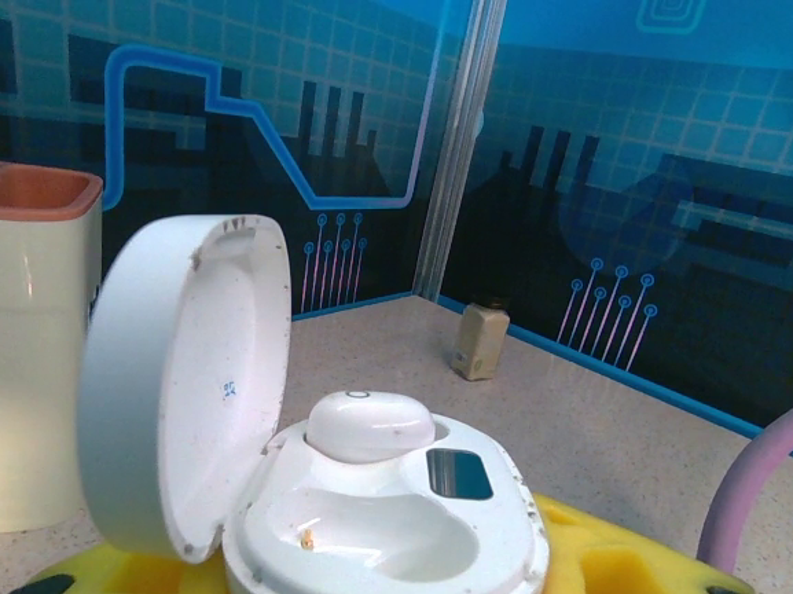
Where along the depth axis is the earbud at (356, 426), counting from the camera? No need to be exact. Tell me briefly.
Looks like 8cm.
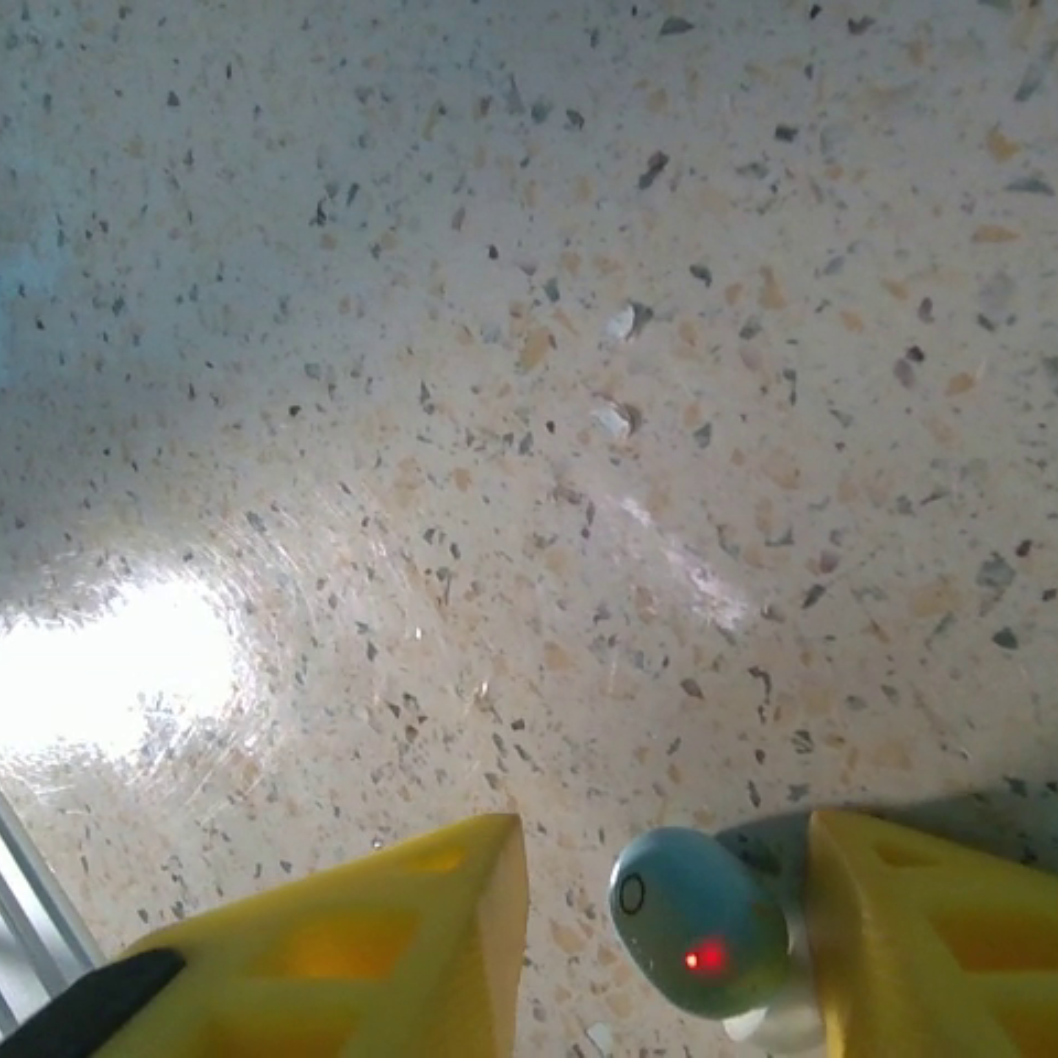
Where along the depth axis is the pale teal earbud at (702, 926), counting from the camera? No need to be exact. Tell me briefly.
Looks like 8cm.
